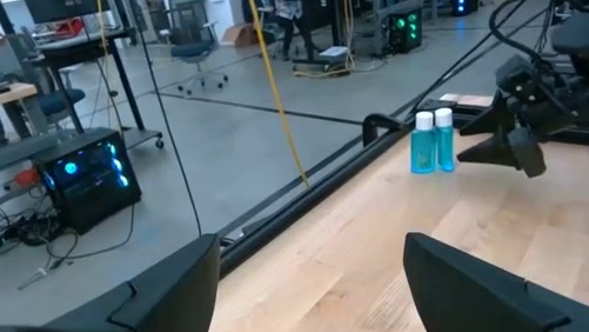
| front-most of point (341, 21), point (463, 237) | point (463, 237) |
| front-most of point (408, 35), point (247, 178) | point (247, 178) |
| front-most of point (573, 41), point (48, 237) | point (573, 41) |
